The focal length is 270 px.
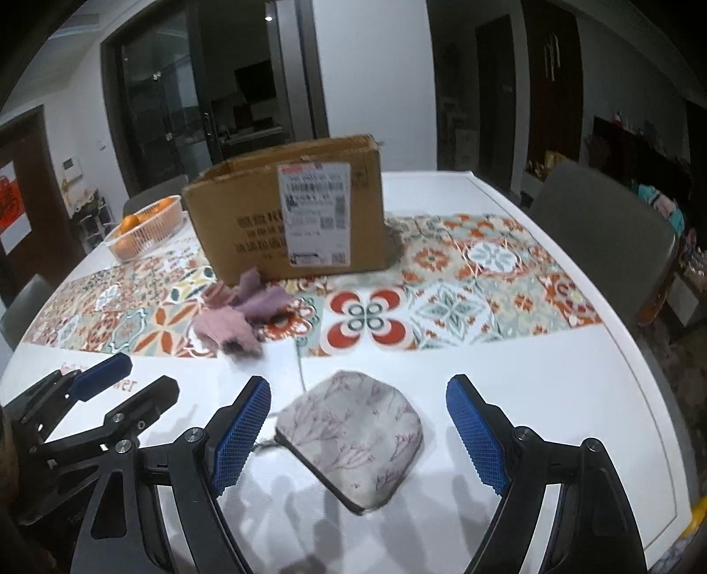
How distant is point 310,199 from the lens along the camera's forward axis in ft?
0.886

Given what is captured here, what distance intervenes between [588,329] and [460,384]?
10.14 inches

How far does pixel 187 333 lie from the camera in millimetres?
291

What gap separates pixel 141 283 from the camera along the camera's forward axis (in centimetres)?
40.7

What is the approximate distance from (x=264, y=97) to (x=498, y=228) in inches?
149.48

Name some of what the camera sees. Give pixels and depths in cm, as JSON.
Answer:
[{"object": "socks", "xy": [239, 322], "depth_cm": 24.0}, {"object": "grey floral fabric pouch", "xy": [354, 437], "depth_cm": 17.6}]

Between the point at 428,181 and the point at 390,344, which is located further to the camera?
the point at 428,181

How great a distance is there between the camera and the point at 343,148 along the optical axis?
0.353 metres

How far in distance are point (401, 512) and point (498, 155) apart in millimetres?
3395

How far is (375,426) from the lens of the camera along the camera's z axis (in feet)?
0.586

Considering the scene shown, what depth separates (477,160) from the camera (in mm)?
2967

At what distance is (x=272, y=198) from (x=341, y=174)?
0.078 m

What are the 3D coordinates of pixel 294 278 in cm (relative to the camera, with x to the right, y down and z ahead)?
(-8.2, -3.3, 34.4)

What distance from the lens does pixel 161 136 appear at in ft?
4.054

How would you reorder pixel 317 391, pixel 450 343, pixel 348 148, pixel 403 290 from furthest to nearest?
pixel 348 148 → pixel 403 290 → pixel 450 343 → pixel 317 391

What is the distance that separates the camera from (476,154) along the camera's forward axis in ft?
9.597

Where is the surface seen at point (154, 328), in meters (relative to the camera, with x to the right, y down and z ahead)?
(-0.283, 0.034, 0.303)

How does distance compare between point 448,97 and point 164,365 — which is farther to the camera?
point 448,97
